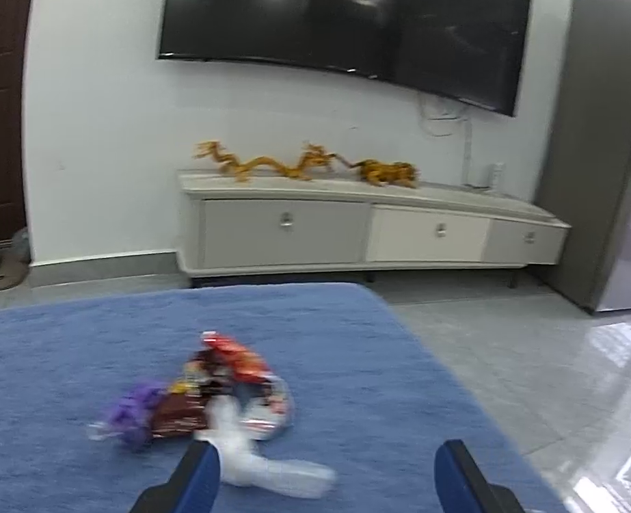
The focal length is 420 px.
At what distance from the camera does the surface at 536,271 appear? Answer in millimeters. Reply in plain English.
Relative to the camera, the surface at 536,271 sits at a depth of 2160 millimeters.
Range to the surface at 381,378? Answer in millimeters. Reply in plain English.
From the viewpoint of this photo, the surface at 381,378 is 374 millimeters away.
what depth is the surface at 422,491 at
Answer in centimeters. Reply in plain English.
The surface at 422,491 appears at a camera distance of 25.4 centimeters.
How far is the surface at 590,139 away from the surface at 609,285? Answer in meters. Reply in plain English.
Between the surface at 590,139 and the surface at 609,285, the distance is 0.760 meters.
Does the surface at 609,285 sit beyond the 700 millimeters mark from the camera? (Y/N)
Y
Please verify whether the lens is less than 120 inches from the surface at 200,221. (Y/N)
Y
